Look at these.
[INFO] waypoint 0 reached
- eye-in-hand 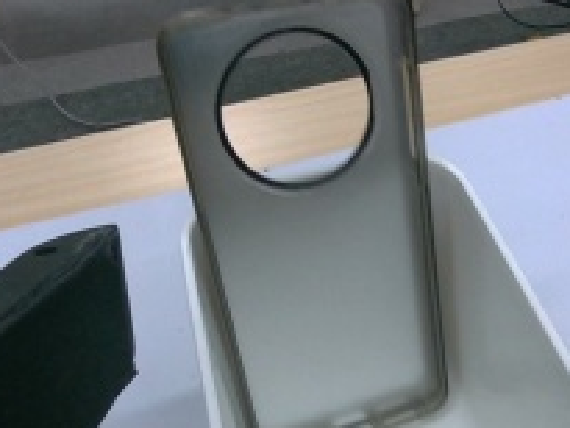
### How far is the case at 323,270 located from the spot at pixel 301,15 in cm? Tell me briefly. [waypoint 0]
About 8.7 cm apart.

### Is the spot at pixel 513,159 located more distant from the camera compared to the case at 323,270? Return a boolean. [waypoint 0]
True

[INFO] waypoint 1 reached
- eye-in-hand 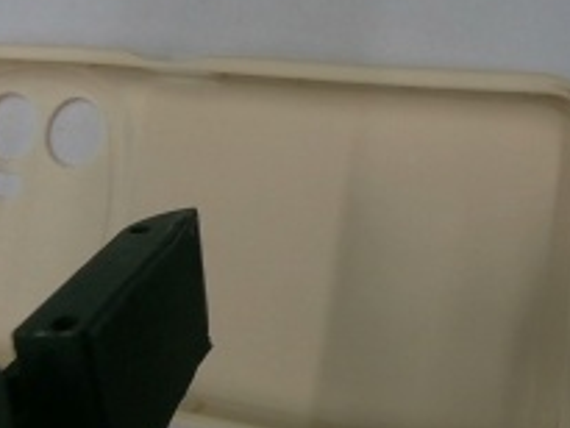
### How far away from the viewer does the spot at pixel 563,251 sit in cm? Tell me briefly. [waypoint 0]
It's about 29.5 cm away.

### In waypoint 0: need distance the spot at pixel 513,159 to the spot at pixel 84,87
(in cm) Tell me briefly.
Roughly 146.5 cm in a straight line.

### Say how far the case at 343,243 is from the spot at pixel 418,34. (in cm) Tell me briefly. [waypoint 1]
roughly 5.1 cm

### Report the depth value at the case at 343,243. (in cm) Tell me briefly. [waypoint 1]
13.8 cm from the camera.

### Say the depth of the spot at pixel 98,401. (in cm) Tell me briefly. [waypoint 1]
It's roughly 7.0 cm from the lens.

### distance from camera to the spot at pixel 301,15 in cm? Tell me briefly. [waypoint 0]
The spot at pixel 301,15 sits about 18.6 cm away.

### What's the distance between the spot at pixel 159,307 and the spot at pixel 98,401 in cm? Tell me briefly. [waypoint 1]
1.7 cm or so.

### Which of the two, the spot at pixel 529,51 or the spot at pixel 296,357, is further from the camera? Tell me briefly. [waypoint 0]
The spot at pixel 529,51 sits farther back.

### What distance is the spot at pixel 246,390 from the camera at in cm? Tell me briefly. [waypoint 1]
14.5 cm.

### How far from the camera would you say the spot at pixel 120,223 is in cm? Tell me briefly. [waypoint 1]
Approximately 16.0 cm.

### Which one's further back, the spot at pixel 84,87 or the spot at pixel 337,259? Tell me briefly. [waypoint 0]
The spot at pixel 84,87 is deeper.

